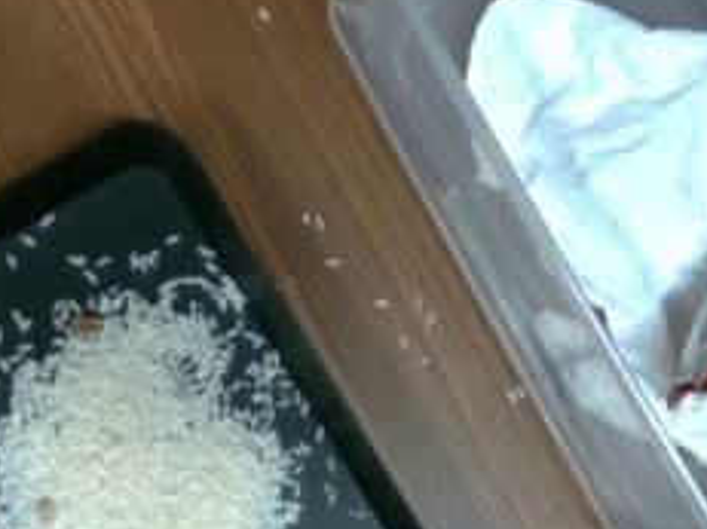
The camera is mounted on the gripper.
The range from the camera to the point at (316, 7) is 46.0 centimetres.
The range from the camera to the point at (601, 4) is 47.9 centimetres.
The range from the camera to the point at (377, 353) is 44.5 centimetres.
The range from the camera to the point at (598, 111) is 44.2 centimetres.
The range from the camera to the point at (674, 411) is 43.2 centimetres.
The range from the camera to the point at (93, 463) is 41.5 centimetres.
